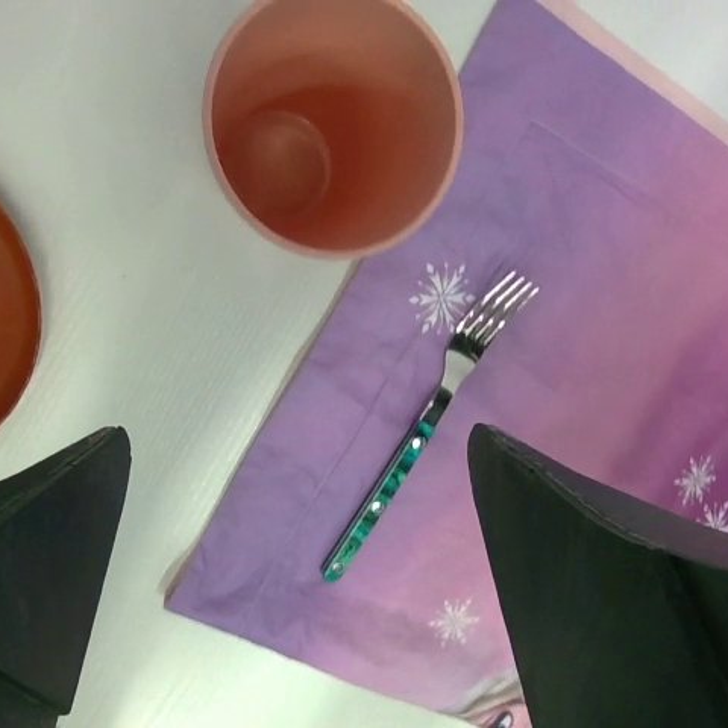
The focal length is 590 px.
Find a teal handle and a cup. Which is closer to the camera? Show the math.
Teal handle: pixel (411, 448), depth ≈ 35.4 cm
Cup: pixel (334, 112), depth ≈ 28.6 cm
Comparison: 28.6 < 35.4
Answer: cup
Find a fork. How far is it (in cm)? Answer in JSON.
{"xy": [505, 299], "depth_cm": 35.1}
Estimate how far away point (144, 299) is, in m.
0.32
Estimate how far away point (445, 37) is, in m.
0.32
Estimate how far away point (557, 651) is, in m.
0.10
